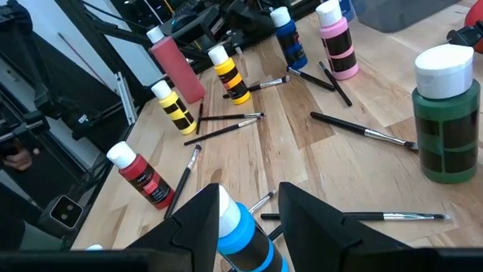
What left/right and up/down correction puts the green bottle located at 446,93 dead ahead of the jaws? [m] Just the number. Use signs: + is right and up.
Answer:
(0.120, 0.031)
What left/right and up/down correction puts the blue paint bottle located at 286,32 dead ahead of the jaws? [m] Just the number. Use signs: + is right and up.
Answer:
(0.080, 0.078)
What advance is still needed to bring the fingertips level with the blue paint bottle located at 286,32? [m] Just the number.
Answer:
0.352
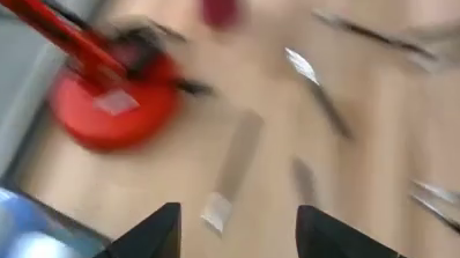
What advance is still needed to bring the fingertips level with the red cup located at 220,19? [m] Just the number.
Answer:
0.404
